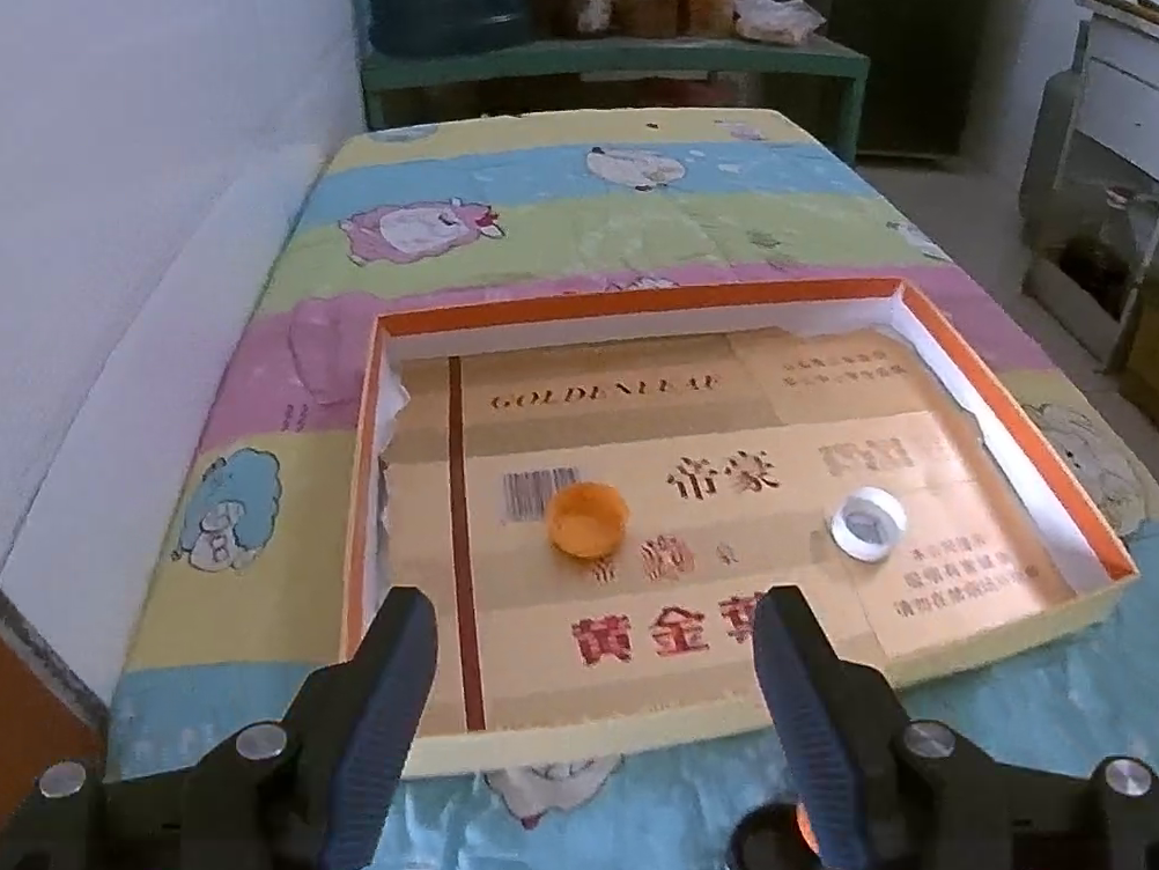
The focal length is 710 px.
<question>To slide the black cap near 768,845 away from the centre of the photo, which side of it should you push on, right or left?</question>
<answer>Left</answer>
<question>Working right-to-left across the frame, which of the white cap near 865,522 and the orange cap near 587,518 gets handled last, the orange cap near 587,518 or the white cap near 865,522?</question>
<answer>The orange cap</answer>
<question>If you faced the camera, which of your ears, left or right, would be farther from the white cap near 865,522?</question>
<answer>Right</answer>
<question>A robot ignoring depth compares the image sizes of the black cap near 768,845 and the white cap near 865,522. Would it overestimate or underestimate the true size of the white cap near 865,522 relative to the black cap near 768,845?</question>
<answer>Underestimate</answer>
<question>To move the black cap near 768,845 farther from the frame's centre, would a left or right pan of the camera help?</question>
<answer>Left</answer>
